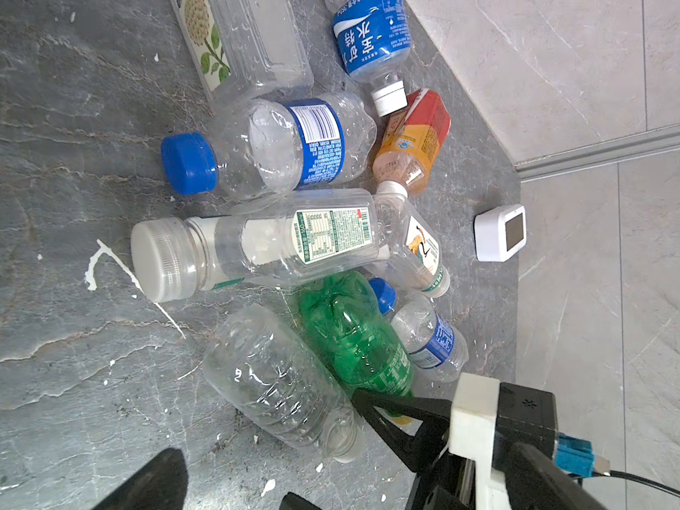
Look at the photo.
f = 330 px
Query: aligned with the white-capped bottle seen at x=265, y=240 within 4 centimetres? (yes/no)
Result: no
Query: Would moving the gripper 22 centimetres in its pointing direction leave it still before the white-capped bottle seen at x=265, y=240? (yes/no)
Result: no
